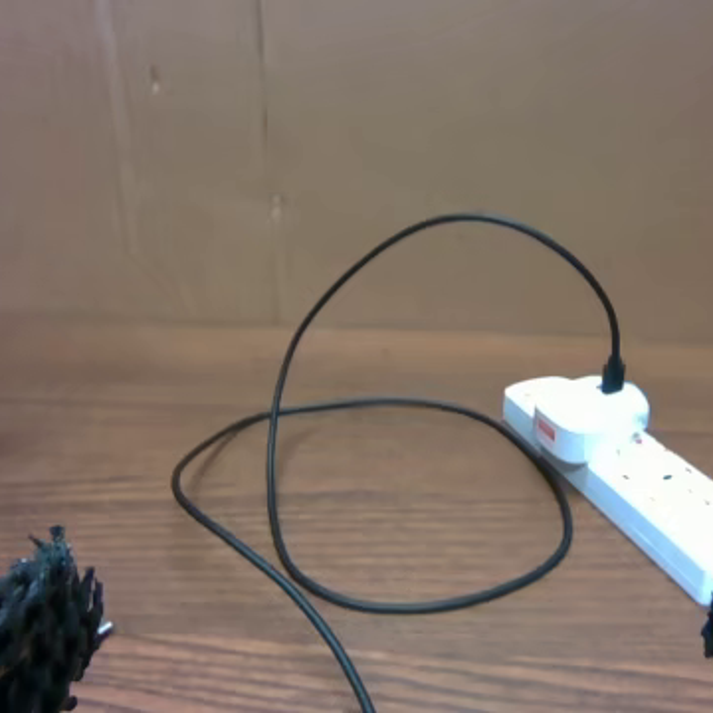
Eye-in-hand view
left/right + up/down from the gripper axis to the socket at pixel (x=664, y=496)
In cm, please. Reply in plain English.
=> Go 13.5 cm right and 15.1 cm down.
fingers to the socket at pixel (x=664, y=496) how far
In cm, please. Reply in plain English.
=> Around 30.2 cm, I'd say.
